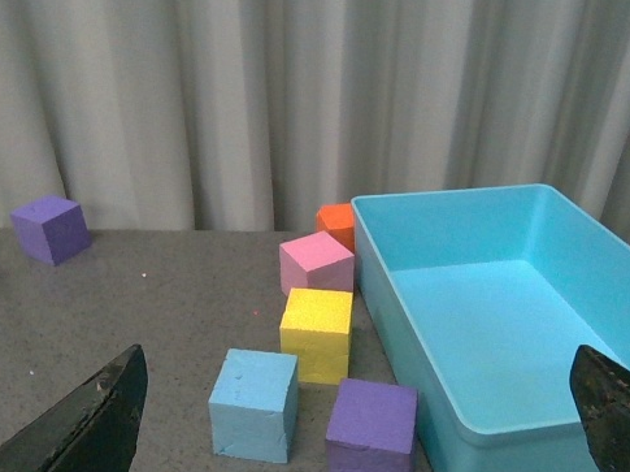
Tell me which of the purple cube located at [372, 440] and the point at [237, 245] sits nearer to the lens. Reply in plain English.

That's the purple cube located at [372, 440].

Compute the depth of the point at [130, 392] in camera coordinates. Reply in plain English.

Roughly 0.090 m from the viewpoint.

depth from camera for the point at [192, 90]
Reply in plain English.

The point at [192, 90] sits about 0.655 m away.

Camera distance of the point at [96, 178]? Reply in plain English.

The depth is 0.693 m.

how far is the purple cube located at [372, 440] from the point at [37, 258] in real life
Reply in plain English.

Somewhere around 0.507 m.

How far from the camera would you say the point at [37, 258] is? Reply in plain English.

I'd say 0.646 m.

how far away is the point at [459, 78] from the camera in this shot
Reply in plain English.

0.616 m.

